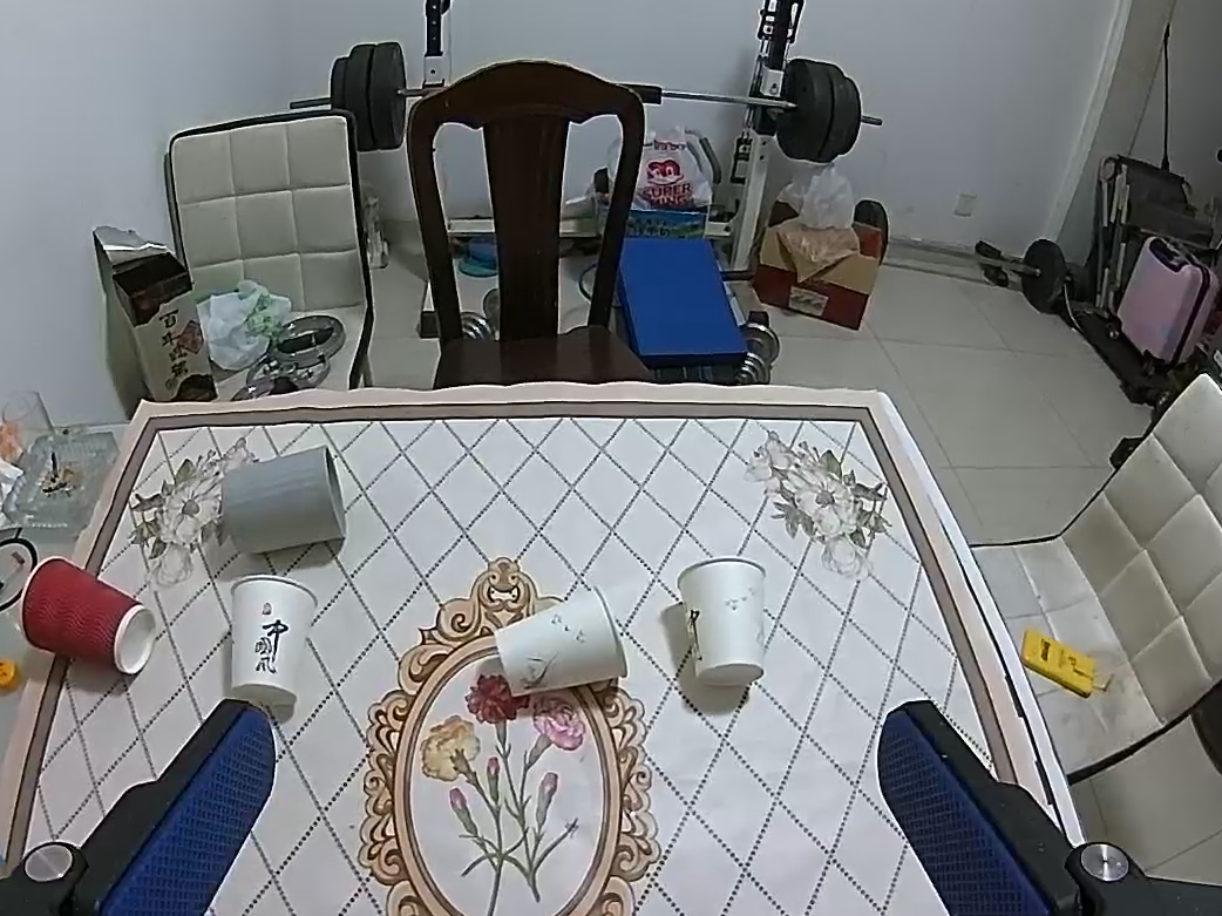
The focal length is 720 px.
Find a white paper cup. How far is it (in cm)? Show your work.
Location: (721, 594)
Edges: (721, 558), (721, 685)
Size in the image = 685 - 558 = 127 px
Physical size: about 10.1 cm
Depth = focal length * physical size / size in the image = 720 * 10.1 / 127 = 57.3 cm
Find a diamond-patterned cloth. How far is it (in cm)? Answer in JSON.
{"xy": [787, 911], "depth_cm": 44.4}
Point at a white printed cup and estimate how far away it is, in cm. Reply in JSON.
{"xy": [272, 615], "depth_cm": 52.4}
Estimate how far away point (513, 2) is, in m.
1.843
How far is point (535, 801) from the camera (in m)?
0.500
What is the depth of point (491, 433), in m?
0.759
